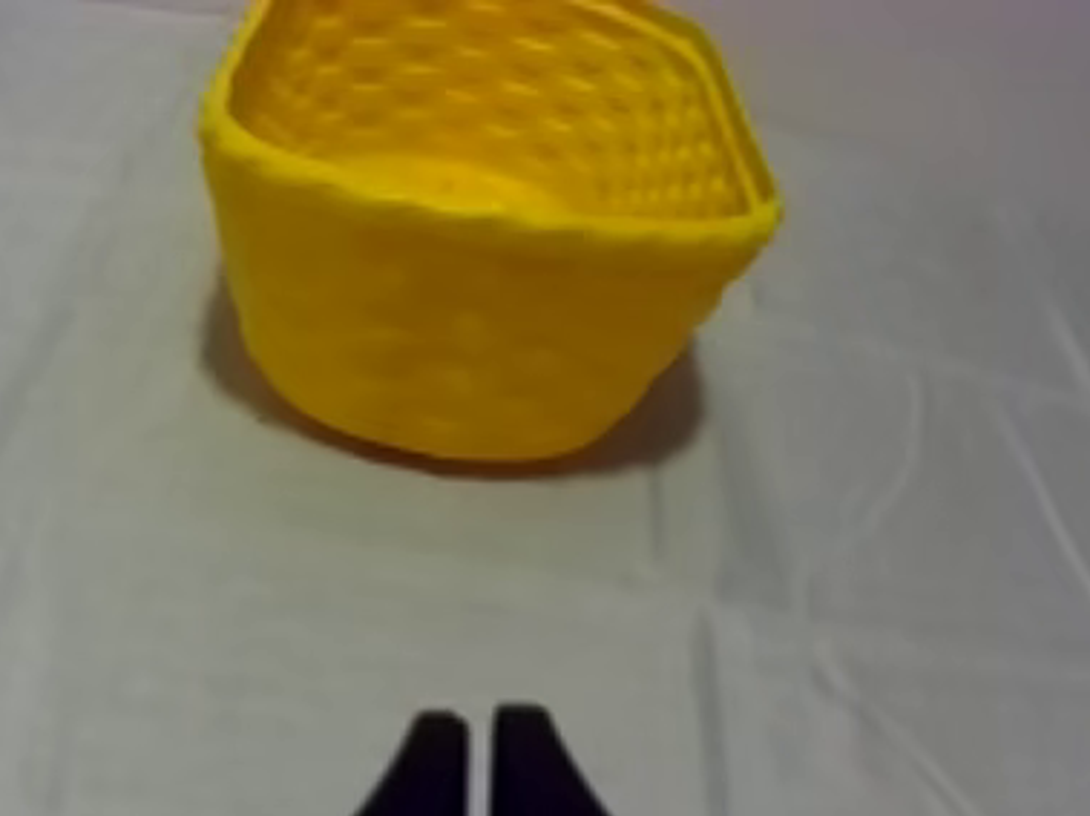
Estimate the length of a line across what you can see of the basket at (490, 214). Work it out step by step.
Actual size ≈ 16.5 cm
Opposite edges: (217, 232), (775, 232)
Apparent size = 775 − 217 = 558 px
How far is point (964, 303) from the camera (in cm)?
53.1
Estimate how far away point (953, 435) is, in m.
0.451
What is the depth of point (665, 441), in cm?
40.3
